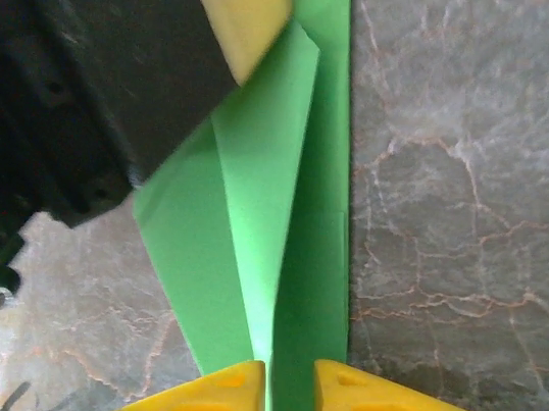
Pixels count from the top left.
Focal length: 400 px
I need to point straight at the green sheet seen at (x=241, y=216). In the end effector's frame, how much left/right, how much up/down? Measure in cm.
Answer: Left 1.6 centimeters and up 2.1 centimeters.
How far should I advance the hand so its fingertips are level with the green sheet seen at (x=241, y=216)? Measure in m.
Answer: 0.047 meters.
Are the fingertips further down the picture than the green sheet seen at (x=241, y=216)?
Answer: Yes.
